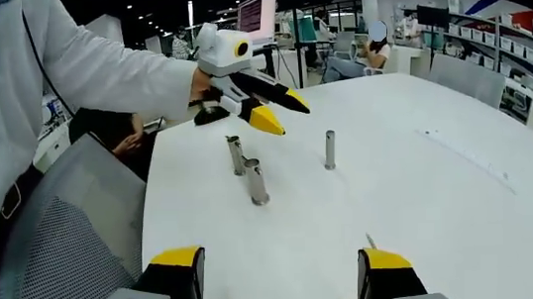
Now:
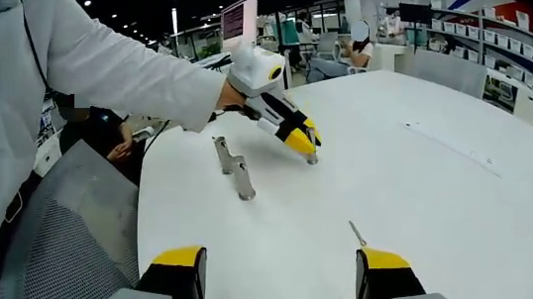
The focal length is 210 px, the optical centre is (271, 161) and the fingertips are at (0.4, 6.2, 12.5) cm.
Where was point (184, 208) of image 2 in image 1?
[193, 208]
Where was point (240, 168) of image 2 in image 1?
[254, 172]
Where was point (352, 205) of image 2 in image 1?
[364, 211]
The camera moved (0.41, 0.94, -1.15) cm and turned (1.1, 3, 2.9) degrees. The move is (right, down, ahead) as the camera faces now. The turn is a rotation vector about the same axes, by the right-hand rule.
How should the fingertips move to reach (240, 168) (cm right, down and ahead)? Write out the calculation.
Same point in image 1: (254, 172)
Lens distortion: small
With the camera's turn undone = (254, 172) rotated by (-1.1, -3, -2.9) degrees = (244, 177)
Parallax in y = 177 − 168 = 9 px, too small to triangulate
Depth by eye ≈ 26.9 cm
Right of the camera = (x − centre x) × depth ÷ focal length = (240 − 271) × 26.9 ÷ 210 = -4.0 cm
Down from the camera = (y − centre y) × depth ÷ focal length = (168 − 161) × 26.9 ÷ 210 = 0.9 cm
Offset = (right, down, depth) − fingertips = (-4.0, 0.9, 26.9) − (0.4, 6.2, 12.5) = (-4.4, -5.3, 14.4) cm
Between the fingers? no
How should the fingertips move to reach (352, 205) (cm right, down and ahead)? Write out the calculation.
Same point in image 1: (364, 211)
Lens distortion: small
With the camera's turn undone = (364, 211) rotated by (-1.1, -3, -2.9) degrees = (354, 210)
Parallax in y = 210 − 205 = 5 px, too small to triangulate
Depth by eye ≈ 25.9 cm
Right of the camera ≈ 10.7 cm
Down from the camera ≈ 5.9 cm
Offset = (right, down, depth) − fingertips = (10.7, 5.9, 25.9) − (0.4, 6.2, 12.5) = (10.3, -0.3, 13.4) cm
Between the fingers? no
